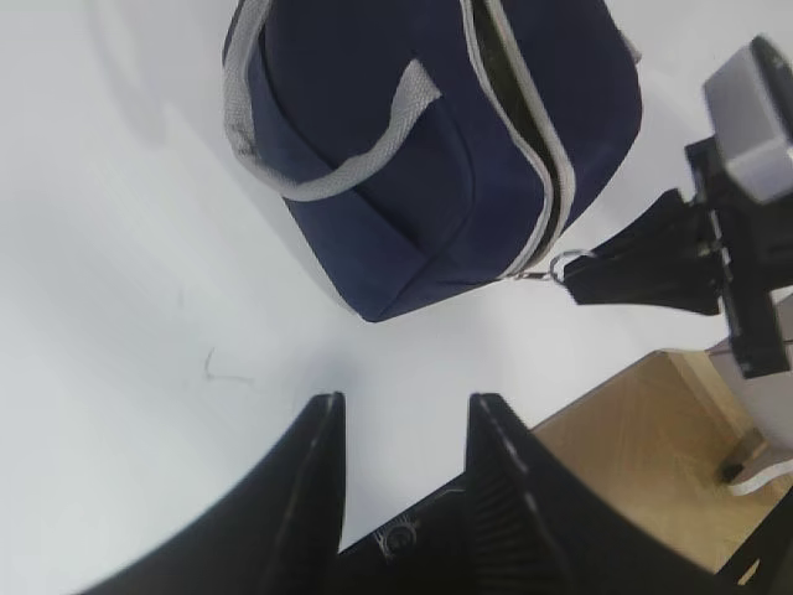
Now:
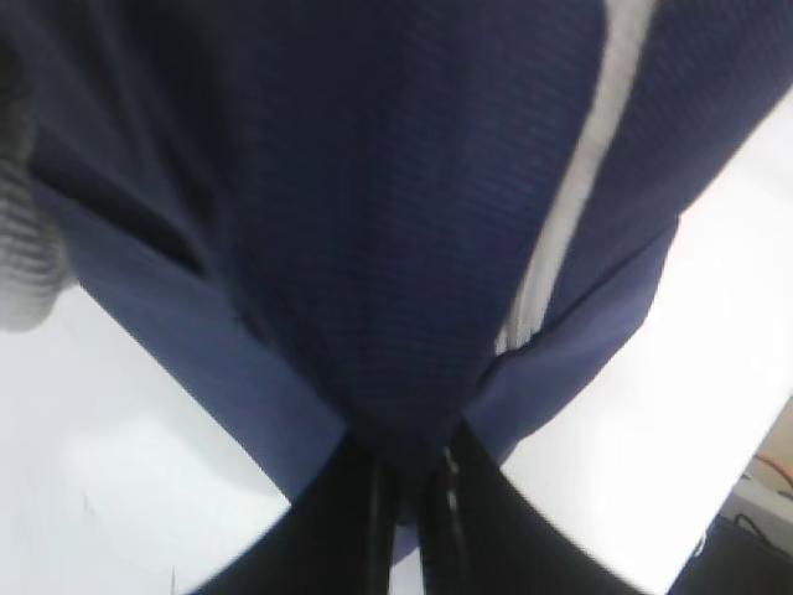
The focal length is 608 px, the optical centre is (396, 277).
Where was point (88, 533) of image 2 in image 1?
[173, 311]
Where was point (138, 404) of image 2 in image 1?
[223, 258]
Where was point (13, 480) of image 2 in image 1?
[143, 267]
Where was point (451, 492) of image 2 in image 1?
on the gripper
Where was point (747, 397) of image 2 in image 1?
[542, 394]
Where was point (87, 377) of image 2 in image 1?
[202, 232]
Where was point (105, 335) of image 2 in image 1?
[220, 214]
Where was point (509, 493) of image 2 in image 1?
on the gripper
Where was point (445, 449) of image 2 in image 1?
on the gripper
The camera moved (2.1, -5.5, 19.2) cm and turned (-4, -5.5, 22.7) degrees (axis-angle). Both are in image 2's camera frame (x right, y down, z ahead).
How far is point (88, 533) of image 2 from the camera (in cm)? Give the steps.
Same point in image 1: (173, 311)
Lens distortion: small
Corrected for the turn = (173, 311) rotated by (4, 5.5, -22.7) degrees = (258, 339)
Parallax in y = 339 - 533 = -194 px
Pixels from centre = 339 - 277 = 62 px
Depth = (focal length * move down - pixels from centre * move ahead) / parallax = (608 * (-5.5) - 62 * 19.2) / (-194) = (-3344 - 1190.4) / (-194) = -4534.4 / (-194) = 23.4 cm
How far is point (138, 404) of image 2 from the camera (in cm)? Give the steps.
Same point in image 1: (223, 258)
Lens distortion: small
Corrected for the turn = (223, 258) rotated by (4, 5.5, -22.7) degrees = (281, 273)
Parallax in x = 281 - 138 = 143 px
Pixels from centre = 281 - 396 = -115 px
Depth = (focal length * move right - pixels from centre * move ahead) / parallax = (608 * 2.1 - (-115) * 19.2) / 143 = (1276.8 - (-2208)) / 143 = 3484.8 / 143 = 24.4 cm
